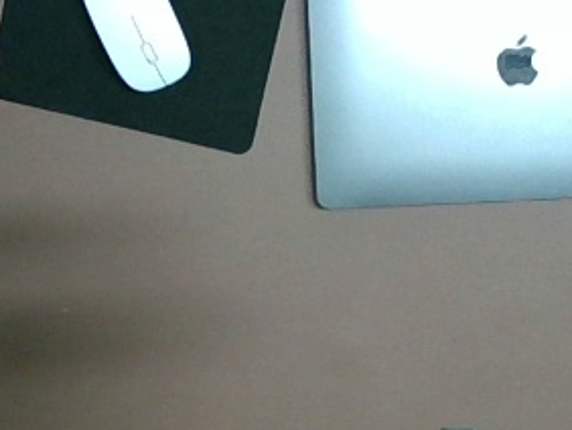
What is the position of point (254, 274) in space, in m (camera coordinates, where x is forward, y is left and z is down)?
(0.620, 0.025, 0.046)

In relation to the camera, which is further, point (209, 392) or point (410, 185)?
point (209, 392)

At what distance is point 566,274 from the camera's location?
2.038ft

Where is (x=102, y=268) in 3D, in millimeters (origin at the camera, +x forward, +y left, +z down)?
(619, 144, 42)

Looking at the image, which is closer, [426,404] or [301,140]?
[301,140]

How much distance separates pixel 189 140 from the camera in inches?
23.60

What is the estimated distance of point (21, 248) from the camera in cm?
61.6

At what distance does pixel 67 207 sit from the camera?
0.609 meters

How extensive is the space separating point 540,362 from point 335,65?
28.4 cm

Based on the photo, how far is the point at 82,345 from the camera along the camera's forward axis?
24.85 inches

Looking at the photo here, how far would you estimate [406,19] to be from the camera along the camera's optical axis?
57.4 centimetres

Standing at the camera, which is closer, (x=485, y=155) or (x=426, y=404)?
(x=485, y=155)

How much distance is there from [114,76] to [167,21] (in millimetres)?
63

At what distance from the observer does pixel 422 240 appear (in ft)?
2.020

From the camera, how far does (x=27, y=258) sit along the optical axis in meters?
0.617

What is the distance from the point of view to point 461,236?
24.21 inches

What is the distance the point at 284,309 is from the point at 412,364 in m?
0.110

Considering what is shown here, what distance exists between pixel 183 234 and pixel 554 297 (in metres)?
0.293

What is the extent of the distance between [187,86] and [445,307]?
264 millimetres

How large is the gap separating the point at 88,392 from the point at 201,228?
164mm

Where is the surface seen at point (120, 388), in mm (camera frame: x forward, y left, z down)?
(638, 133, 138)
